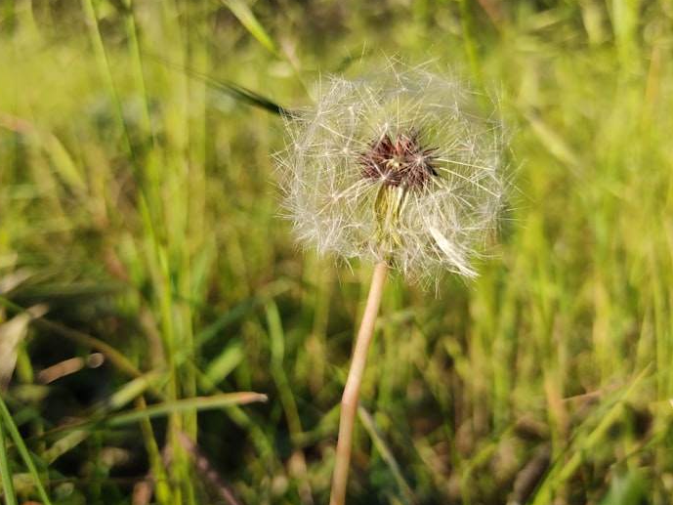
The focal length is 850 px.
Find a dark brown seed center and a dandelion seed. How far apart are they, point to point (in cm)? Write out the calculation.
Dark brown seed center: pixel (399, 161), depth ≈ 15.0 cm
Dandelion seed: pixel (396, 174), depth ≈ 15.0 cm
Gap across the image ≈ 0.2 cm
Depth gap = 15.0 - 15.0 = 0.0 cm
Straight-line distance = √(gap across the image² + depth gap²) = √(0.2² + 0.0²) = 0.2 cm
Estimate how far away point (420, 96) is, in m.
0.170
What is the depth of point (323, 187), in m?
0.164
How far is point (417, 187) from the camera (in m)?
0.150
